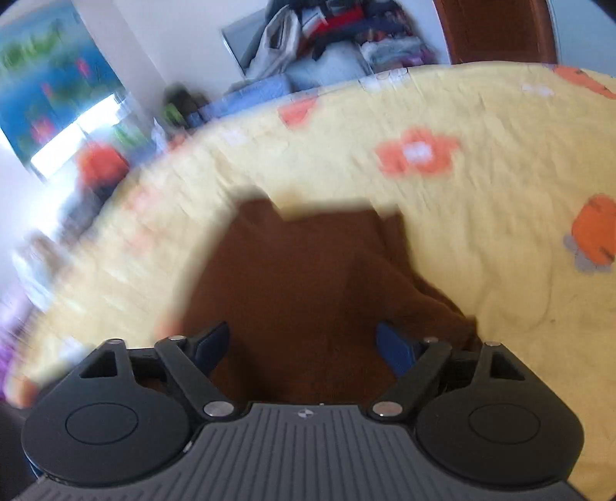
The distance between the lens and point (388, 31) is 135 centimeters.
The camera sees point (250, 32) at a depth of 185 centimeters.
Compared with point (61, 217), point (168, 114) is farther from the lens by 146 centimeters.
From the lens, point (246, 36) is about 188 centimeters away.
